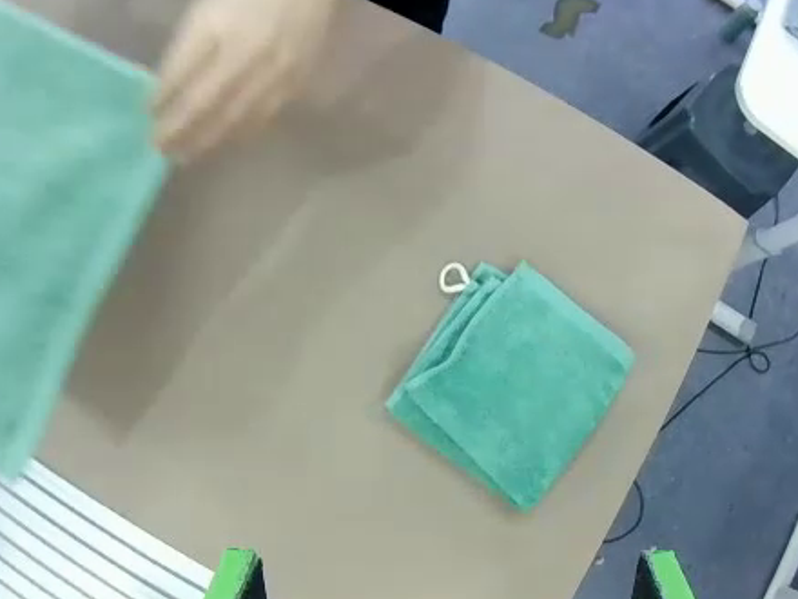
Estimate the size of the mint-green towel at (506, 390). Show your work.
Physical size ≈ 19.3 cm
Edges: (455, 464), (569, 300)
Size in pixels = √((569 − 455)² + (464 − 300)²) = 200 px
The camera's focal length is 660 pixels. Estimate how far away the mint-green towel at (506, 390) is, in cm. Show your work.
Distance = focal length × physical size / size in pixels = 660 × 19.3 / 200 = 63.7 cm
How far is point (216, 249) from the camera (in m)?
0.613
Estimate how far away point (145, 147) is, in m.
0.415
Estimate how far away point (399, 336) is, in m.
0.629
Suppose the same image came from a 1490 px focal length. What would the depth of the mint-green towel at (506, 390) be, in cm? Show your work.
Distance = focal length × physical size / size in pixels = 1490 × 19.3 / 200 = 143.8 cm
